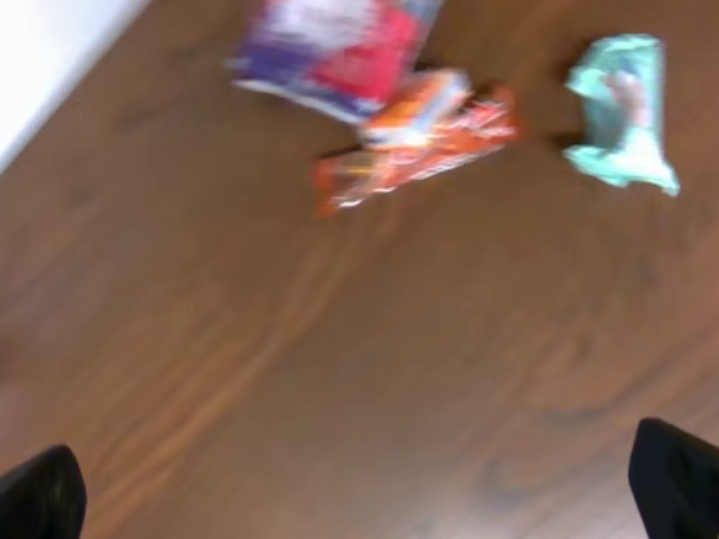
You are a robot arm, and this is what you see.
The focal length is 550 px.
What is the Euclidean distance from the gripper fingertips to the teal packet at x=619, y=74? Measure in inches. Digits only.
17.0

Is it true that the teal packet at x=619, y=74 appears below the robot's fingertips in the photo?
no

